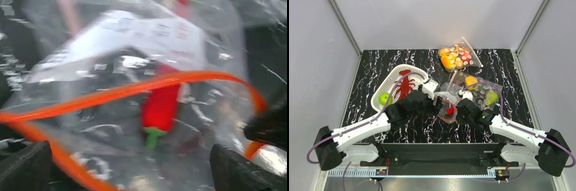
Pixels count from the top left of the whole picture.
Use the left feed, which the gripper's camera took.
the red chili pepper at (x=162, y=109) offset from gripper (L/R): 2.8 centimetres to the right
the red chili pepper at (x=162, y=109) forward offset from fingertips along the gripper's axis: 13.4 centimetres
